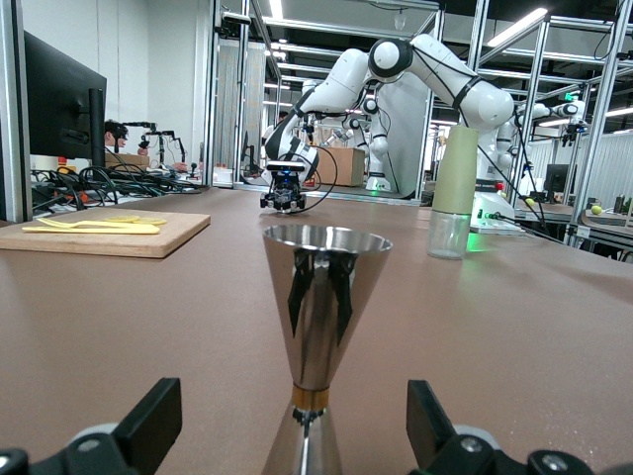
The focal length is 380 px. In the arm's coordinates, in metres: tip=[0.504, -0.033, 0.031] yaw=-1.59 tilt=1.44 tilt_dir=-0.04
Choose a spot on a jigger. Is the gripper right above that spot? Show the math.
Jigger: pixel (326, 269)
Spot straight below the gripper: (295, 386)
Gap right in the image ≈ 0.008 m
Gap up in the image ≈ -0.026 m, after correcting for the viewing angle (in raw pixels, the point is above the landing spot)
Image right, in the arm's axes = (cos(yaw), sin(yaw)) = (cos(-1.59), sin(-1.59)) = (-0.019, -1.000)
Image up, in the arm's axes = (-sin(yaw), cos(yaw)) = (1.000, -0.019)
Move = gap right × image right + gap up × image up = 0.008 × (-0.019, -1.000) + (-0.026) × (1.000, -0.019) = (-0.026, -0.008) m
Goal = tip + move = (0.504, -0.033) + (-0.026, -0.008) = (0.478, -0.041) m
Length of the move = √((-0.026)² + (-0.008)²) = 0.027 m
Lined up (within 0.02 m)? 0.027 ≥ 0.02, so no
